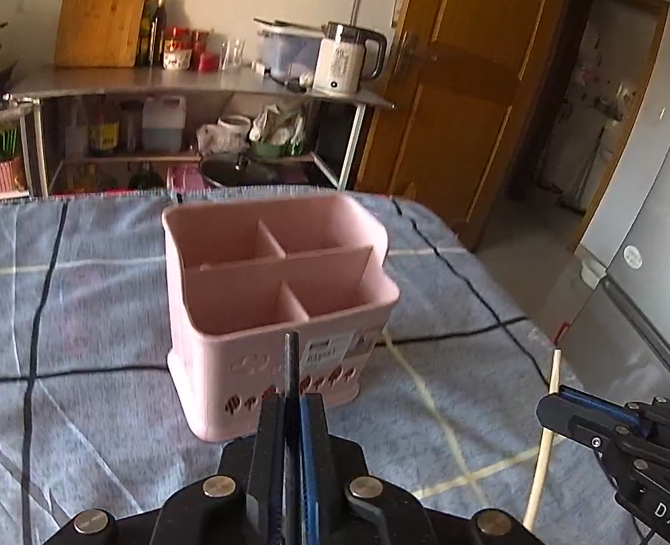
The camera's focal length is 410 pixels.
Distance of the spot at pixel 561,261 from the lens?
=> 2.47 m
Distance of the spot at pixel 366,512 from the lens?
=> 0.07 m
Distance of the spot at pixel 333,107 from the lens?
=> 1.56 m
Distance of the spot at pixel 85,19 from the lens?
=> 1.04 m
